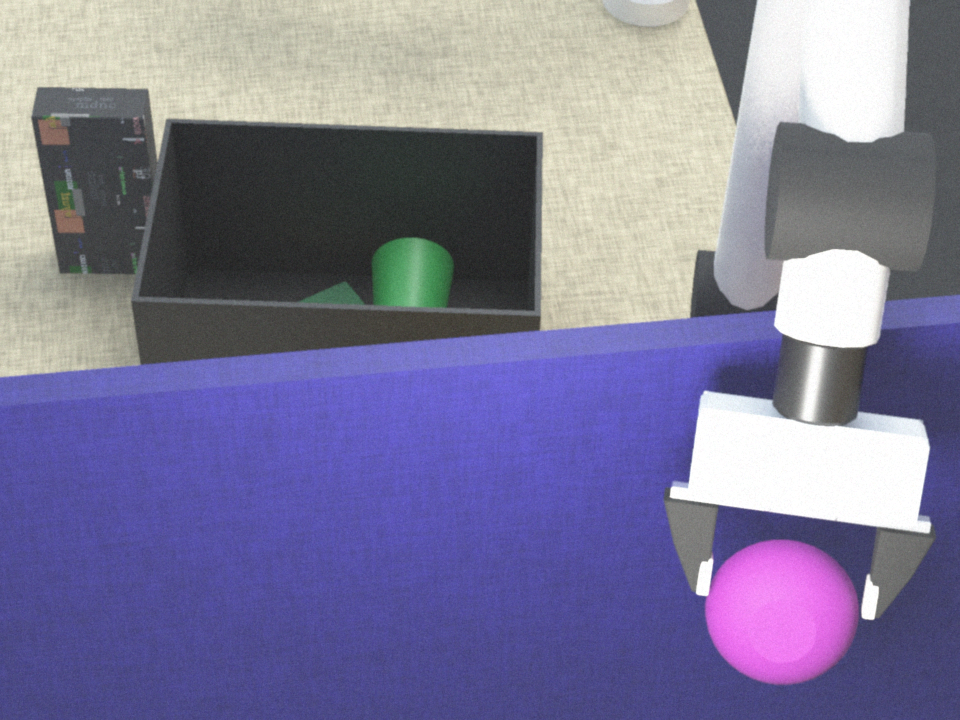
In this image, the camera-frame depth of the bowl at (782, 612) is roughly 1.1m.
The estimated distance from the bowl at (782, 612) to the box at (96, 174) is 0.8m.
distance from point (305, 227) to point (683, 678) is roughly 0.6m
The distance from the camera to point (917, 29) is 3.5m.
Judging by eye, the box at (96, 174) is 1.7m from the camera.
